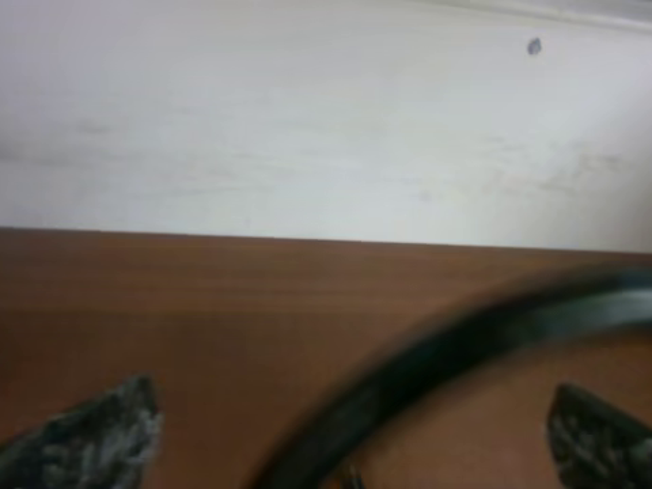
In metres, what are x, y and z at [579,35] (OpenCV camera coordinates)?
(0.309, -0.254, 0.510)

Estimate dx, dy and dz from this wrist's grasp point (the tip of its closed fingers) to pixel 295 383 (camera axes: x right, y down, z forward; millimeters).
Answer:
(-42, 132, 433)

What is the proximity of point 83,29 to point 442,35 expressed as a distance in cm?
39.7

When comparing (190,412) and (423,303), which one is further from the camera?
(423,303)

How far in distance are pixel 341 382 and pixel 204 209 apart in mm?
322

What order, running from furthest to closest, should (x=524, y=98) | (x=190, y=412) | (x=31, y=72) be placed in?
1. (x=524, y=98)
2. (x=31, y=72)
3. (x=190, y=412)

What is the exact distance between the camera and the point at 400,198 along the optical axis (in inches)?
26.28

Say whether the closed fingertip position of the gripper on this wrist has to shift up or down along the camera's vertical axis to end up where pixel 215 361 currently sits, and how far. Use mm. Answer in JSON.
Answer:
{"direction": "down", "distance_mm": 107}

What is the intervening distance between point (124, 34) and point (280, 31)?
0.556ft

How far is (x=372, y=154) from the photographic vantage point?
61.3 cm

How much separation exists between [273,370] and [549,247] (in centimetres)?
53.1

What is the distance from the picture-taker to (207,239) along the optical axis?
69.1 centimetres

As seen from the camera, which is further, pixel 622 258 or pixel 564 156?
pixel 622 258

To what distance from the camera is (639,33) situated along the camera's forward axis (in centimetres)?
51.0

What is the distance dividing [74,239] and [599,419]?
28.33 inches

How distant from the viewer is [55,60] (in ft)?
1.69

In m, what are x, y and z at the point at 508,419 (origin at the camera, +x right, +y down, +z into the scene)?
(0.222, 0.212, 0.515)

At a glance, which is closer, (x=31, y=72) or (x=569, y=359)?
(x=31, y=72)

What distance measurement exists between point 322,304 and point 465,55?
0.37 m

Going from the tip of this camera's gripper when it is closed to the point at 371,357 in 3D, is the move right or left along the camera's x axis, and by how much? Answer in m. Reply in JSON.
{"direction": "right", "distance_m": 0.052}

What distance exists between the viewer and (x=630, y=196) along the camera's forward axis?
2.245 ft

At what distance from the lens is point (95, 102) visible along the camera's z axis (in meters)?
0.55

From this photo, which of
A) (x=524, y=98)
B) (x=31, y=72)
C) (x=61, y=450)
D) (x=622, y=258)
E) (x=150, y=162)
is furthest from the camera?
(x=622, y=258)

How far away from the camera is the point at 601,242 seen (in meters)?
0.76

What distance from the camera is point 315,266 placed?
26.47 inches

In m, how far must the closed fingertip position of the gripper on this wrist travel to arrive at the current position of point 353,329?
0.51

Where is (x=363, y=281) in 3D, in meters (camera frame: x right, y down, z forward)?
(0.057, 0.056, 0.658)
